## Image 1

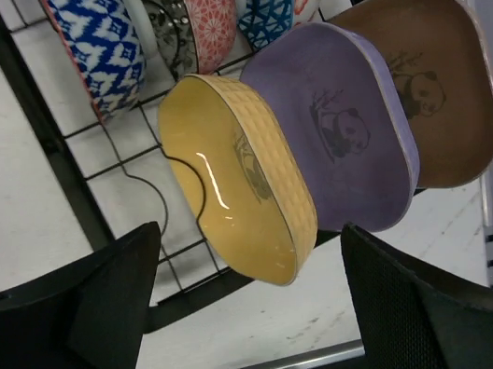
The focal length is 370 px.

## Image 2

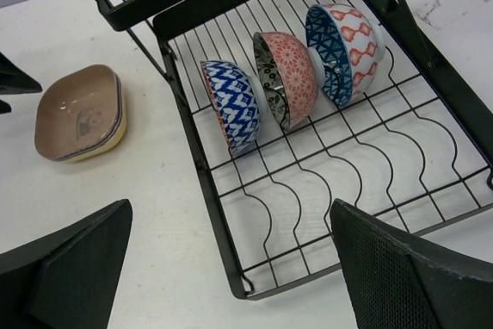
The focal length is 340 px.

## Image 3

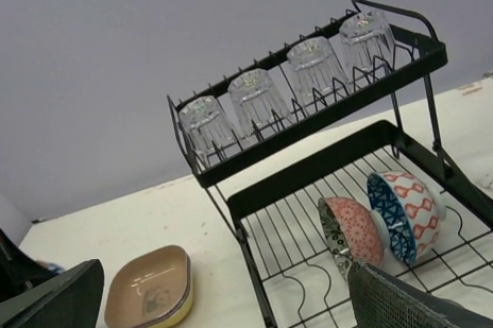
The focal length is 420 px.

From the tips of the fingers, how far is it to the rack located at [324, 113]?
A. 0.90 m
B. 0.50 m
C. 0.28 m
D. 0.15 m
C
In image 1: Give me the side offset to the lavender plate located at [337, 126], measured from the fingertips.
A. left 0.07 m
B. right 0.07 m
B
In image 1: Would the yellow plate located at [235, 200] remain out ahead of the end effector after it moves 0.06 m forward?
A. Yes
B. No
A
